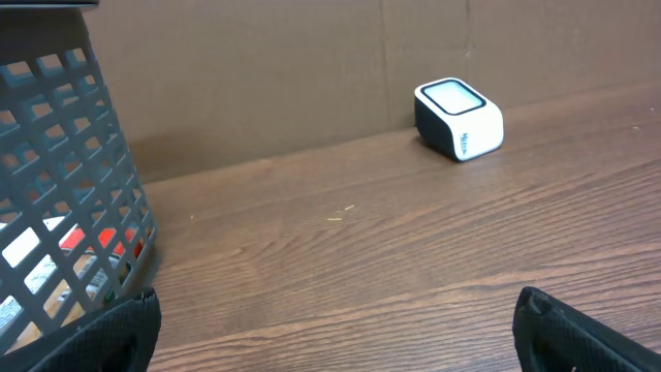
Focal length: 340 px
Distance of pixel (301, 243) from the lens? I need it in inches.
15.6 inches.
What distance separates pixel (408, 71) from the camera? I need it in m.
0.591 meters.
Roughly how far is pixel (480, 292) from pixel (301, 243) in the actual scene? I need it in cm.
19.8 centimeters.
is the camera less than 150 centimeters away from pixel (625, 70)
Yes.
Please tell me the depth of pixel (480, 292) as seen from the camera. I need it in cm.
29.3 centimeters.
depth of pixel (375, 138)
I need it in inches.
24.4 inches.
